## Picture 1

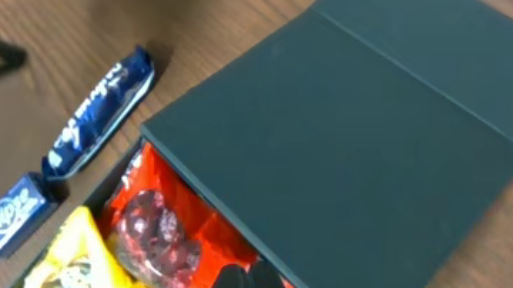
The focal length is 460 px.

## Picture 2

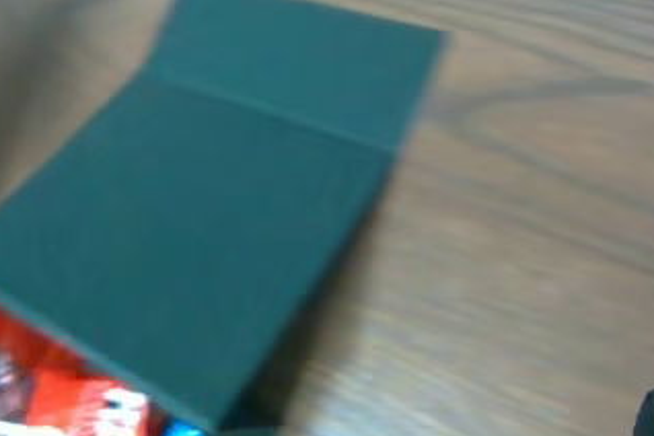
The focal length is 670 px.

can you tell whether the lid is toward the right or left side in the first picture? Right.
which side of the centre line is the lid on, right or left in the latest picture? Left.
